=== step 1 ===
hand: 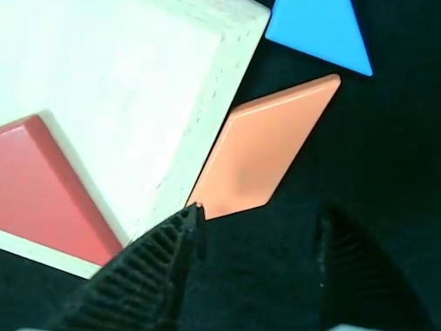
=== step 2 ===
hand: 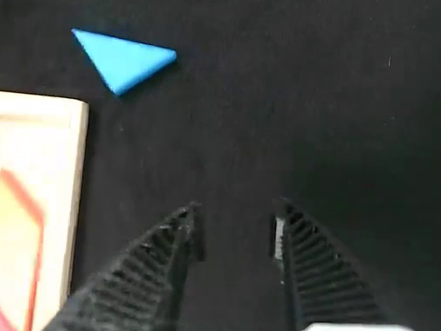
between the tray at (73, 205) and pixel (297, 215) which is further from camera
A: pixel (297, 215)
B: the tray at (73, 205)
B
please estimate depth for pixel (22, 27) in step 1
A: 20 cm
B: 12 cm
B
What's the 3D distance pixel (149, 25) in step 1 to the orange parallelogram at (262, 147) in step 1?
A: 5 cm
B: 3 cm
A
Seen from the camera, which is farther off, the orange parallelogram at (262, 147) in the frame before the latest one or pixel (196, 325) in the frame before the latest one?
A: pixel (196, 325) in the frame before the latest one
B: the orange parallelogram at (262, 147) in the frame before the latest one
A
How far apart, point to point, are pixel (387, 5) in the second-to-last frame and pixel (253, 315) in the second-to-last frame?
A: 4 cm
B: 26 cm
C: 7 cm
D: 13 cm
D
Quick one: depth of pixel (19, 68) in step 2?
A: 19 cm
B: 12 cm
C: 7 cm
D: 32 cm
A
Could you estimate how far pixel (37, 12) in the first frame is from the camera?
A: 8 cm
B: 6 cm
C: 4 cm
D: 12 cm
D
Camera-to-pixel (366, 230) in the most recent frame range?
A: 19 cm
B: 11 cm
A
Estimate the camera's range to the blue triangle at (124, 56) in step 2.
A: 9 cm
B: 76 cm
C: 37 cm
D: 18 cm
D
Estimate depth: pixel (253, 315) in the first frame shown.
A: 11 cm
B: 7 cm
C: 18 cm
C
